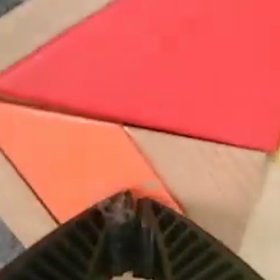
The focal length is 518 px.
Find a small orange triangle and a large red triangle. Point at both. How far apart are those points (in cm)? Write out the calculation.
Small orange triangle: pixel (63, 155), depth: about 11.9 cm
Large red triangle: pixel (195, 46), depth: about 11.4 cm
Gap in the image plane: about 3.8 cm
Depth gap = 11.9 - 11.4 = 0.5 cm
Straight-line distance = sqrt(gap in the image plane^2 + depth gap^2) = sqrt(3.8^2 + 0.5^2) = 3.8 cm
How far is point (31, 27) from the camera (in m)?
0.112
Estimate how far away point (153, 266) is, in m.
0.110
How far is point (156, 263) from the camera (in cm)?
10.7
